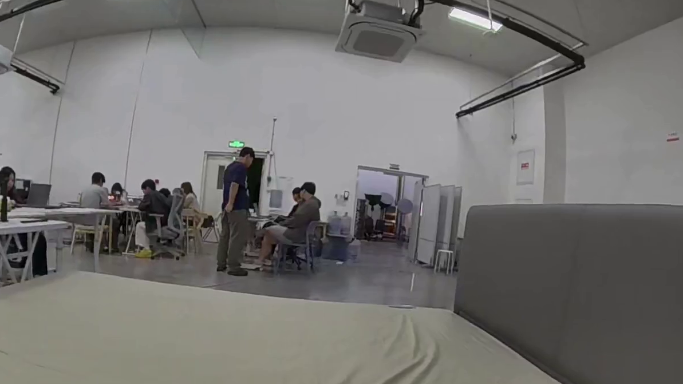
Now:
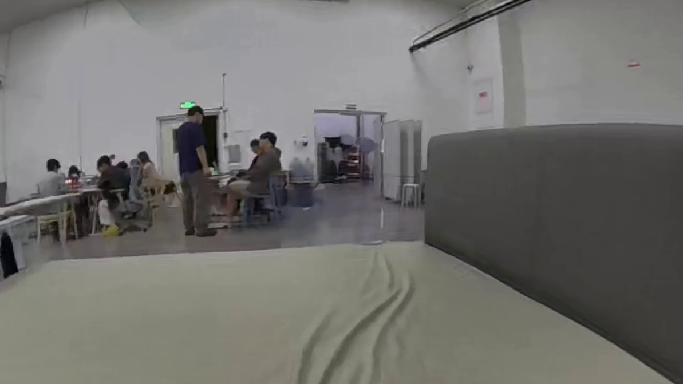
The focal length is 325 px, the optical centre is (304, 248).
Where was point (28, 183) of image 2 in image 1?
[72, 191]
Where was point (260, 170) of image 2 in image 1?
[299, 219]
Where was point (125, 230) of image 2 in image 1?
[158, 254]
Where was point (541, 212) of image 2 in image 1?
[572, 290]
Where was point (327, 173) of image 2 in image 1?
[363, 230]
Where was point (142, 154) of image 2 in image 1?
[186, 184]
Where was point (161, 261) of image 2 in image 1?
[191, 293]
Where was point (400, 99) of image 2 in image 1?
[443, 164]
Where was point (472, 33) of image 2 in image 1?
[518, 102]
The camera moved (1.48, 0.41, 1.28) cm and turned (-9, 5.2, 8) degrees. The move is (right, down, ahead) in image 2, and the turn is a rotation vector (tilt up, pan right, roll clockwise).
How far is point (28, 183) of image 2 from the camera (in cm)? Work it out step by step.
Match in image 1: (72, 191)
Lens distortion: too large to triangulate
Estimated depth ≈ 605.1 cm
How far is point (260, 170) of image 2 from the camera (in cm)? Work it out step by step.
Match in image 1: (299, 219)
Lens distortion: small
Without the rotation = (299, 219) rotated by (9, -5.2, -8) degrees = (261, 169)
Parallax in x = 261 − 260 = 1 px, too small to triangulate
Estimated depth ≈ 421.2 cm
